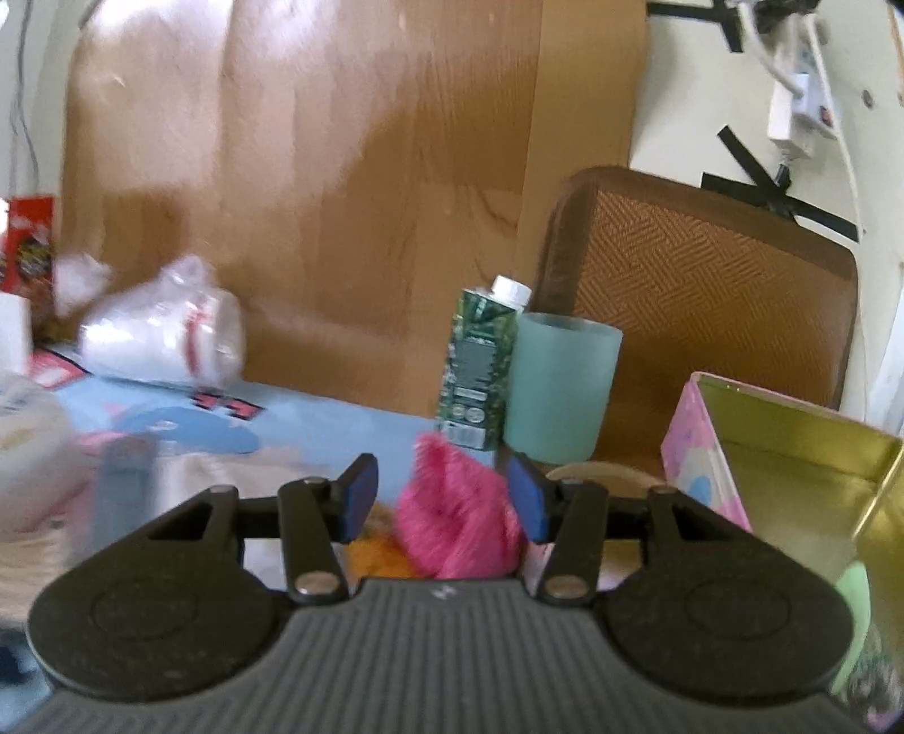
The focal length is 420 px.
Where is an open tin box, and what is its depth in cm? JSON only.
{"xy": [791, 452], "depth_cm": 28.6}
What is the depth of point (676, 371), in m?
0.327
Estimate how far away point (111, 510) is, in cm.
14.8
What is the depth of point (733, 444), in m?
0.314
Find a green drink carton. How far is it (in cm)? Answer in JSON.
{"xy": [481, 367], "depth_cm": 30.8}
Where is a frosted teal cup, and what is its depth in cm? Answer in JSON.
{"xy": [560, 390], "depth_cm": 28.7}
